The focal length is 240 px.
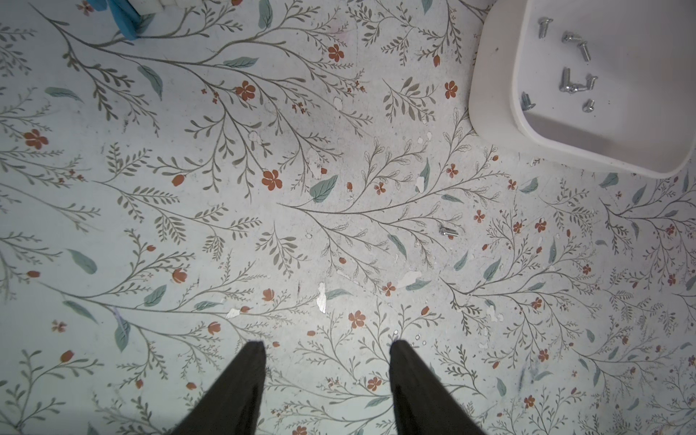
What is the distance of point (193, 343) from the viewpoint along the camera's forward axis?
0.745 ft

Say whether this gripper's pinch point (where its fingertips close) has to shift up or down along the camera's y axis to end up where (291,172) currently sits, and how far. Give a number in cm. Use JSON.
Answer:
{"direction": "up", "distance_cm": 8.8}

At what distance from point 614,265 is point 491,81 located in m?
0.31

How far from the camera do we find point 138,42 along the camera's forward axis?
0.631 feet

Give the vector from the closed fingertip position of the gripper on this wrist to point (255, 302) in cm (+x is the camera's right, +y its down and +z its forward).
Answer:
(-7.3, 2.7, 14.0)

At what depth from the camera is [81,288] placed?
0.20 m

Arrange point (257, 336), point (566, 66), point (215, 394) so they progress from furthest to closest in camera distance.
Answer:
point (566, 66) → point (257, 336) → point (215, 394)

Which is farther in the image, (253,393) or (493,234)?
(493,234)

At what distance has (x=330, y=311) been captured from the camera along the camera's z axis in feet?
0.83

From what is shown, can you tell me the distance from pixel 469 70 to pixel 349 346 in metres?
0.30

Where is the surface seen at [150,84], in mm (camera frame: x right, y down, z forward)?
(-146, -100, 198)

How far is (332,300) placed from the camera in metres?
0.25

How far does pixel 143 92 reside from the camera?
19.7cm

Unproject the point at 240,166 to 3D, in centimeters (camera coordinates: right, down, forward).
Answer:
(-8.1, -4.2, 22.0)

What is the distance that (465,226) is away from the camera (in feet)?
0.90

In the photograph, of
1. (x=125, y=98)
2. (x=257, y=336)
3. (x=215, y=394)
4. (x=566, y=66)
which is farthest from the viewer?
(x=566, y=66)

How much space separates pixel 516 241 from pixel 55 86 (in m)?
0.46

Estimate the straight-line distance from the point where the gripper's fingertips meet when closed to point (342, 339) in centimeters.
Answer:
17.9

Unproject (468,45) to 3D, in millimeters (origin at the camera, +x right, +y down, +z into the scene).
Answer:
(145, -168, 257)

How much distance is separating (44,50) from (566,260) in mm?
556

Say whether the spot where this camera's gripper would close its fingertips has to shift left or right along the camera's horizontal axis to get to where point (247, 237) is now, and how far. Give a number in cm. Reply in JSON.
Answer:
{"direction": "left", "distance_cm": 7.8}

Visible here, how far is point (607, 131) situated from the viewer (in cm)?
29.6

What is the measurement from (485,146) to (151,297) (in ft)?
1.19

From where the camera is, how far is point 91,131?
193mm

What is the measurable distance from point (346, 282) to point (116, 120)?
0.24m

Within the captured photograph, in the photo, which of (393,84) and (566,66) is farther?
(566,66)

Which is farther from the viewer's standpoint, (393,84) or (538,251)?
(538,251)
